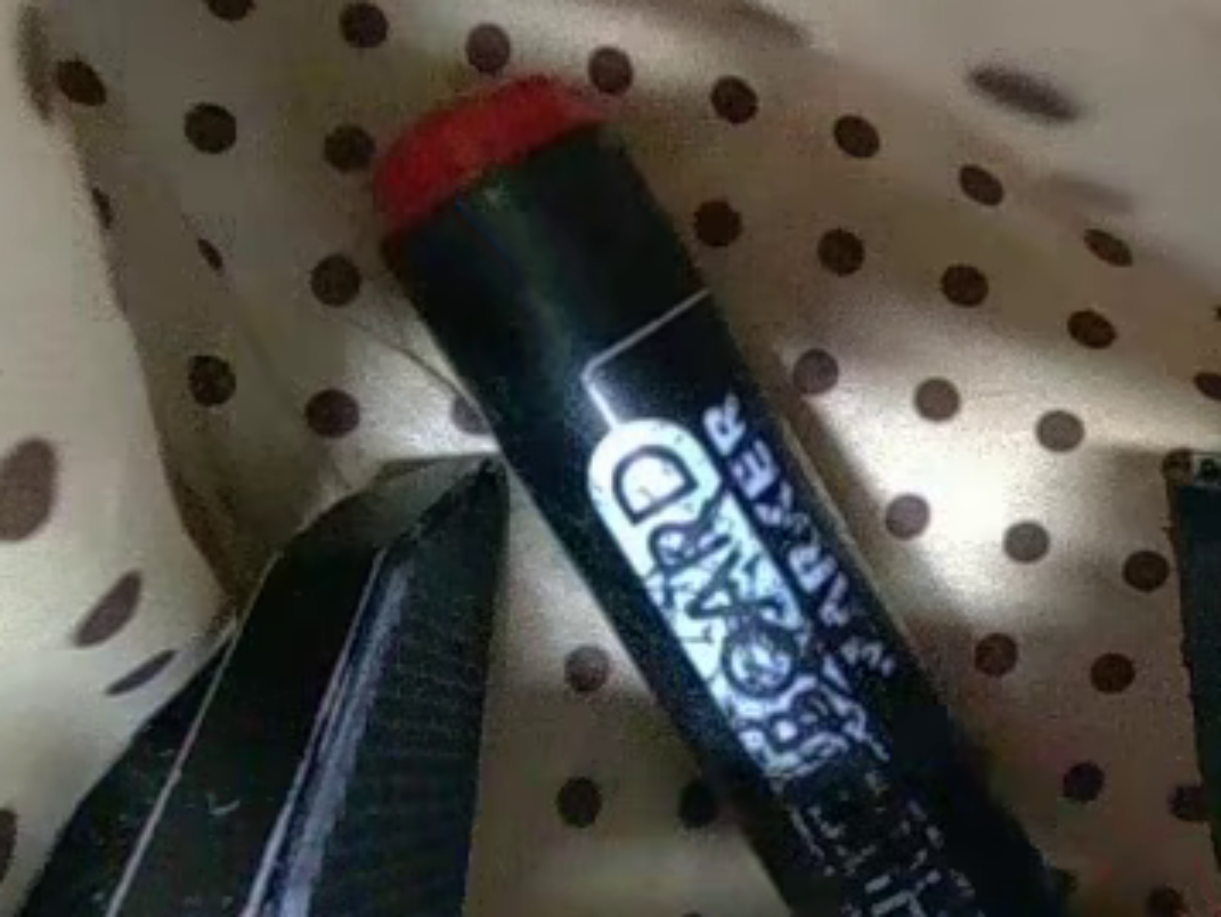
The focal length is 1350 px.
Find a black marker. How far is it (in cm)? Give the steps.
Location: (535, 254)
Edges: (688, 738), (887, 618)
Size in pixels = √((887 − 688)² + (738 − 618)²) = 232 px
Physical size ≈ 1.6 cm
Depth = focal length × physical size ÷ size in pixels = 1350 × 1.6 ÷ 232 = 9.3 cm
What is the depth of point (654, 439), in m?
0.09
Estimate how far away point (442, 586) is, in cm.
8.7
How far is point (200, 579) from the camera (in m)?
0.08
